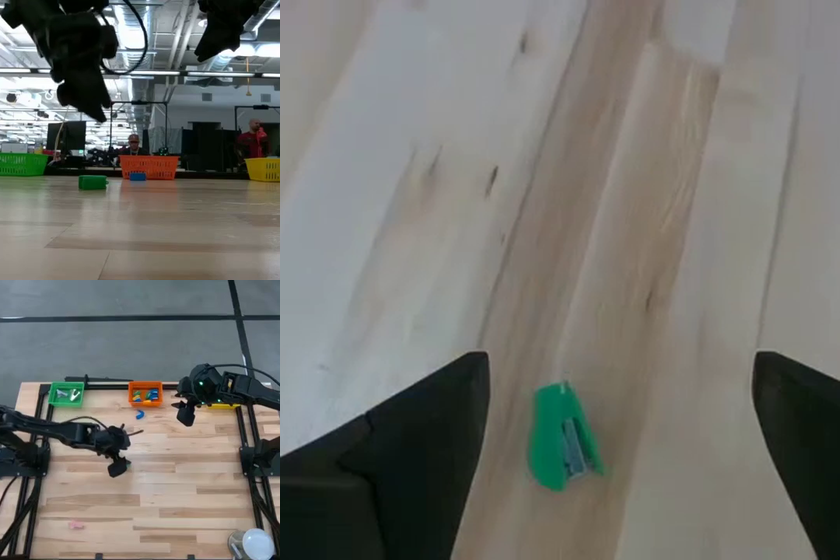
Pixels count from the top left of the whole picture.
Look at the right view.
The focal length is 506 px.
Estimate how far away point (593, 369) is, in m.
0.216
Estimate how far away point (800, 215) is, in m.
0.254
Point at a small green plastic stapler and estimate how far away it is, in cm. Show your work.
Position in the image: (562, 437)
Edges: (537, 389), (572, 478)
Size in the image = √((572 - 537)² + (478 - 389)²) = 96 px
Actual size ≈ 3.6 cm
Depth = focal length · actual size / size in the image = 506 · 3.6 / 96 = 19.0 cm
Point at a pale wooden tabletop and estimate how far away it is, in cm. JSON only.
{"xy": [825, 187], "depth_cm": 26.1}
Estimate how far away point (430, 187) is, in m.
0.224
